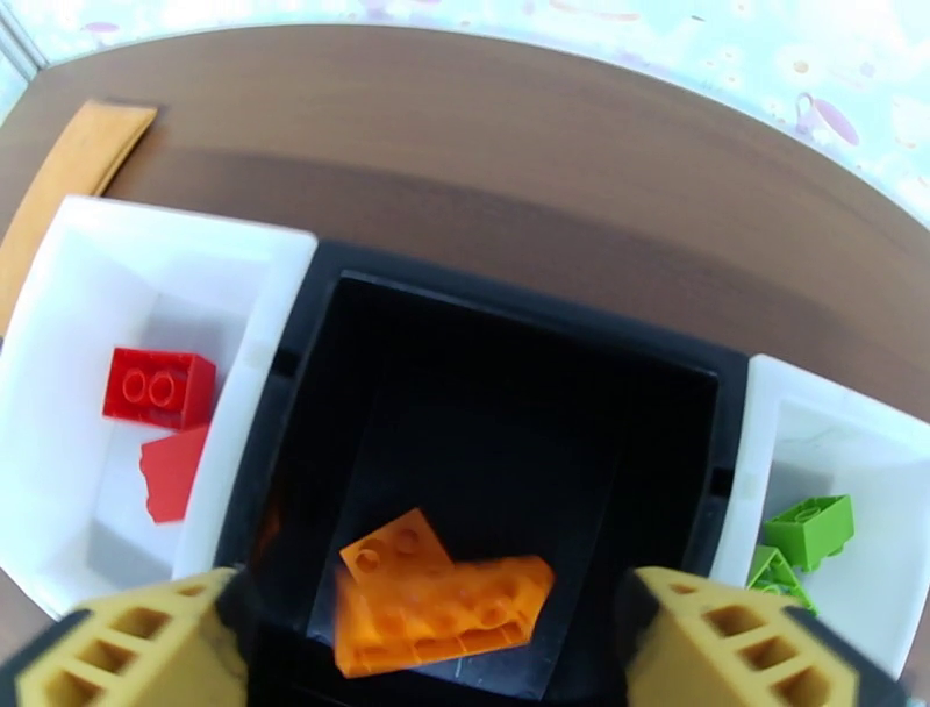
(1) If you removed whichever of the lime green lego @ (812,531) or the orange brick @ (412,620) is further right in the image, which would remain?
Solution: the orange brick
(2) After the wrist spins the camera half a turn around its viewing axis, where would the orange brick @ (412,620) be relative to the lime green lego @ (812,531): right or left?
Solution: right
